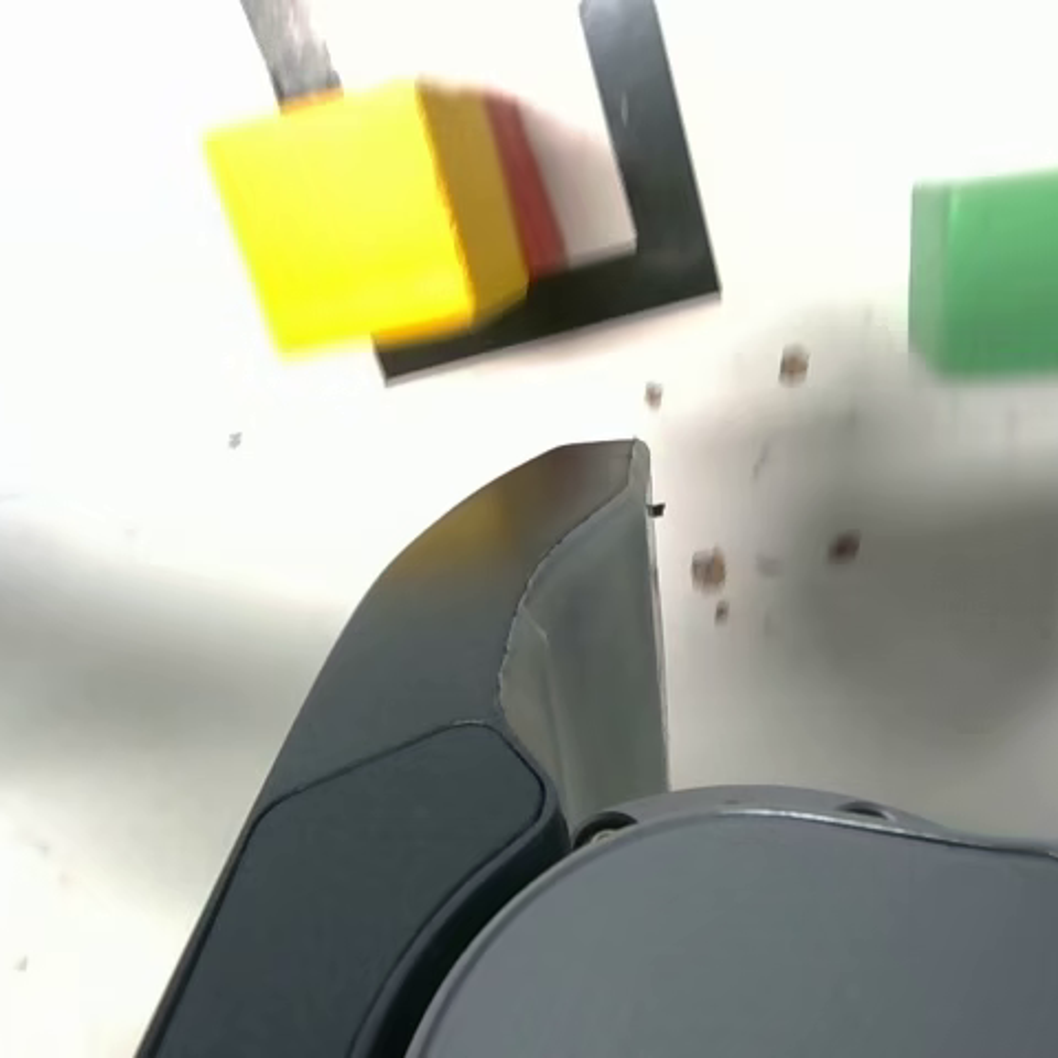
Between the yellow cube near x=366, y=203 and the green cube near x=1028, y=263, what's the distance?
5.1 inches.
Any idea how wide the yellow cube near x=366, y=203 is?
2.1 inches.
